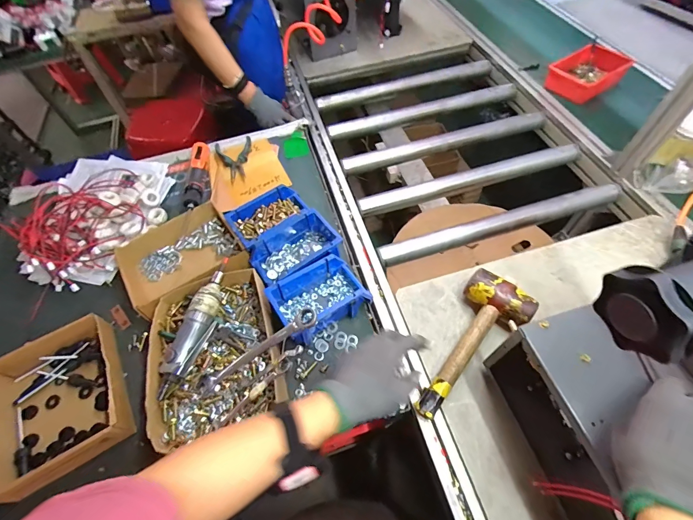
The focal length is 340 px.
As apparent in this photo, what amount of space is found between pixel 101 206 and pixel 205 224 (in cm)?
21.5

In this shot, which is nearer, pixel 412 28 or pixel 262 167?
pixel 262 167

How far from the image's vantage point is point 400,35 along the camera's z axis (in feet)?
3.875

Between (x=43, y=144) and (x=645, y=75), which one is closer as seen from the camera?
(x=645, y=75)

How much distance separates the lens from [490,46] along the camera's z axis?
3.572ft

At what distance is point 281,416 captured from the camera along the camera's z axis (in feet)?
1.150

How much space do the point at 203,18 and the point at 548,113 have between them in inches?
35.46

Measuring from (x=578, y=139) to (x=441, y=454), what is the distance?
0.813 meters

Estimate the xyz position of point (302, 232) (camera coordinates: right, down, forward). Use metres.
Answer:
(-0.089, -0.055, 0.679)

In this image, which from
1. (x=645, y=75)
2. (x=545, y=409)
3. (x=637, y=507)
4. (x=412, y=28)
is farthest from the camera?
(x=412, y=28)

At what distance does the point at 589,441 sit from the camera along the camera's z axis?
13.78 inches

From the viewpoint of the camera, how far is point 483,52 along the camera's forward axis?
1.094 meters

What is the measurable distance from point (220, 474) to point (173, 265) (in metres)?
0.485

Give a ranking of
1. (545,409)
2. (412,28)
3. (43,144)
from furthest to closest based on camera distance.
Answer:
(43,144) → (412,28) → (545,409)

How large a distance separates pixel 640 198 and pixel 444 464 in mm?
705

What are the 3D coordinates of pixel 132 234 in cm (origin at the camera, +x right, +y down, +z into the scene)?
(-46.5, -5.5, 72.8)

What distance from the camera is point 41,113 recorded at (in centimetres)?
175.9

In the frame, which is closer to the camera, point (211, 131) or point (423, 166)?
point (423, 166)

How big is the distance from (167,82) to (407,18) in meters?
1.178

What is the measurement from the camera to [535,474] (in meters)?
0.476

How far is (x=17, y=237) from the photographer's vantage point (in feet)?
1.987

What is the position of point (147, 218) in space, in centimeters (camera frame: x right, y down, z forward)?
(-43.8, -9.2, 74.0)

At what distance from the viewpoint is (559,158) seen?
2.754 ft
